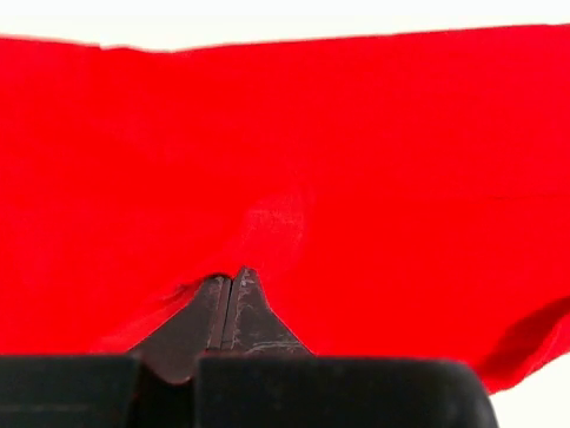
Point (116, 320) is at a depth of 30.1 cm.
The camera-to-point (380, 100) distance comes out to 36.6 cm.
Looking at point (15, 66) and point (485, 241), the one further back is point (485, 241).
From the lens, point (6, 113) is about 29.8 cm away.
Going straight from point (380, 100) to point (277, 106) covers 8.3 cm.
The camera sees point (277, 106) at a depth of 34.5 cm.
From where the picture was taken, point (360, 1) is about 37.8 cm away.
